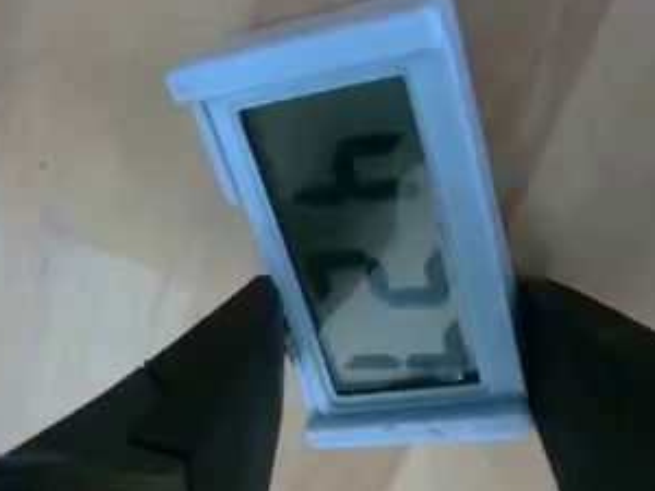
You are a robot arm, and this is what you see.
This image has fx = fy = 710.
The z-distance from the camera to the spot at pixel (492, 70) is 8.9 cm.
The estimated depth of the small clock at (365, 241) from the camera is 9.4 cm.
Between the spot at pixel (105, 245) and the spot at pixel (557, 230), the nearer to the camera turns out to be the spot at pixel (557, 230).
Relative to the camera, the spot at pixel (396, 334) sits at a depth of 10.0 cm.
